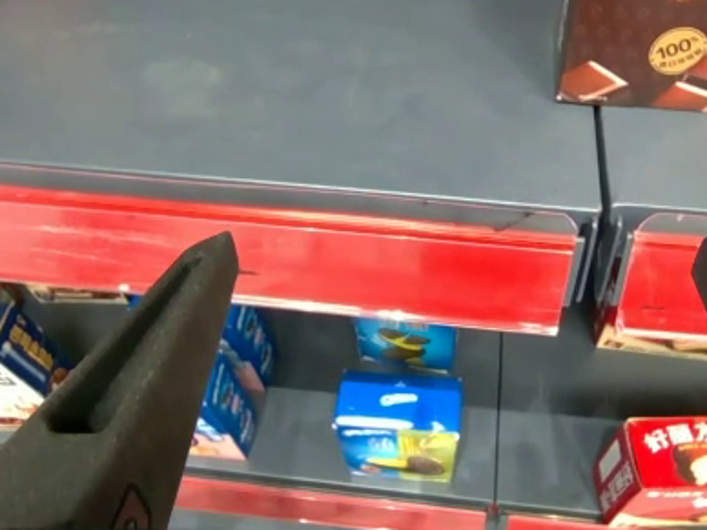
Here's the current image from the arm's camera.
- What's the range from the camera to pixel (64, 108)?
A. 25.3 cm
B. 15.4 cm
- A
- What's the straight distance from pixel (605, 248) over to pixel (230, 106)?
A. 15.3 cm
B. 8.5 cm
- A
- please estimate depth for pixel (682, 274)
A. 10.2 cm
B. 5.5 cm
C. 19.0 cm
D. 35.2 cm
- C
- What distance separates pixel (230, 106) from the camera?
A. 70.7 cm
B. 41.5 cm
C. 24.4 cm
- C
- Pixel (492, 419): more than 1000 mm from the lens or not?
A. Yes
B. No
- B
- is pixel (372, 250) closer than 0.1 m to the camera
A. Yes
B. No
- B
